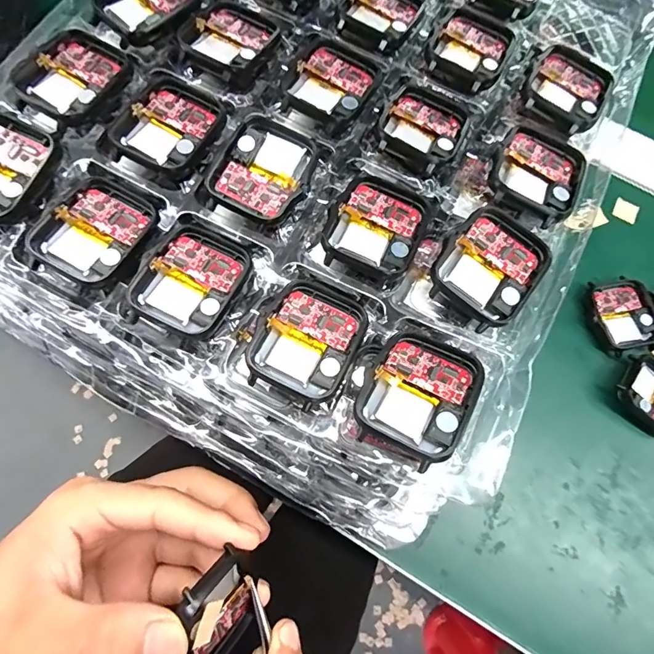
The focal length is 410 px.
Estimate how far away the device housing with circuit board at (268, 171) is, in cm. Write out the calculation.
Opposite edges: (284, 126), (238, 214)
Physical span ~ 4.2 cm
Span in the image = sqrt((284 - 238)**2 + (214 - 126)**2) = 99 px
Distance from the camera = focal length * physical span / span in the image = 410 * 4.2 / 99 = 17.4 cm
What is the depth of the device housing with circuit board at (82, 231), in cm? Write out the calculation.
Opposite edges: (114, 183), (34, 267)
Physical span ~ 4.8 cm
Span in the image = sqrt((114 - 34)**2 + (267 - 183)**2) = 116 px
Distance from the camera = focal length * physical span / span in the image = 410 * 4.8 / 116 = 17.0 cm
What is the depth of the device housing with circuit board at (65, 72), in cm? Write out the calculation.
Opposite edges: (105, 42), (39, 113)
Physical span ~ 4.3 cm
Span in the image = sqrt((105 - 39)**2 + (113 - 42)**2) = 97 px
Distance from the camera = focal length * physical span / span in the image = 410 * 4.3 / 97 = 18.2 cm
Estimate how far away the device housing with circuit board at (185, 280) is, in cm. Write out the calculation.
Opposite edges: (211, 229), (159, 326)
Physical span ~ 4.4 cm
Span in the image = sqrt((211 - 159)**2 + (326 - 229)**2) = 110 px
Distance from the camera = focal length * physical span / span in the image = 410 * 4.4 / 110 = 16.4 cm
